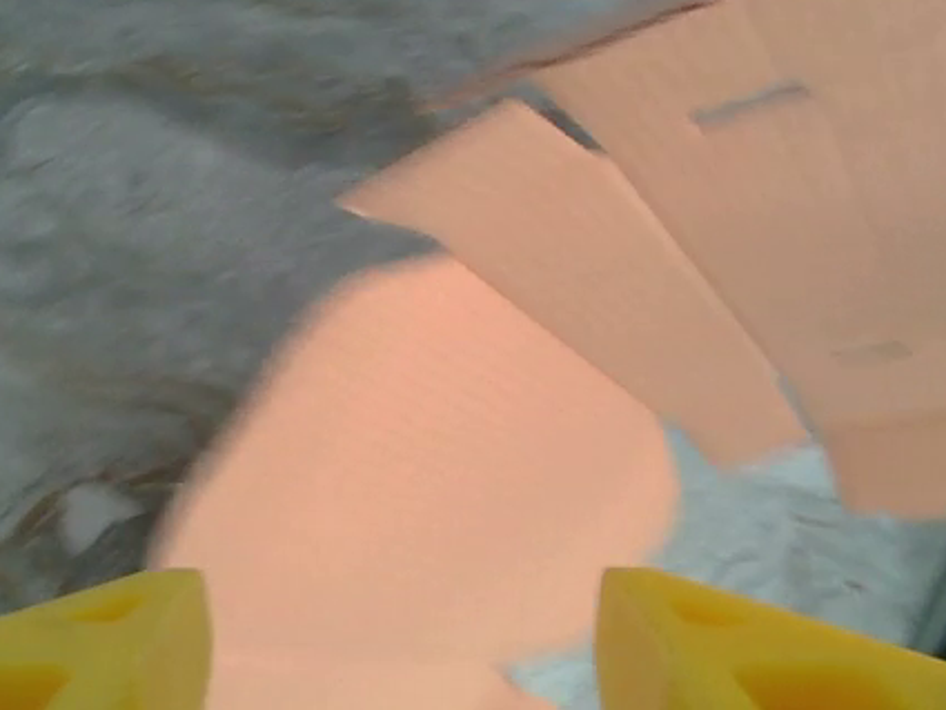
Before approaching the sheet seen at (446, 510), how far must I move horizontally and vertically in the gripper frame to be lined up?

You'd move 1.2 cm right and 8.1 cm down.

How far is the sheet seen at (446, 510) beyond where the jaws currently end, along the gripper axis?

11.4 cm from the fingertips.

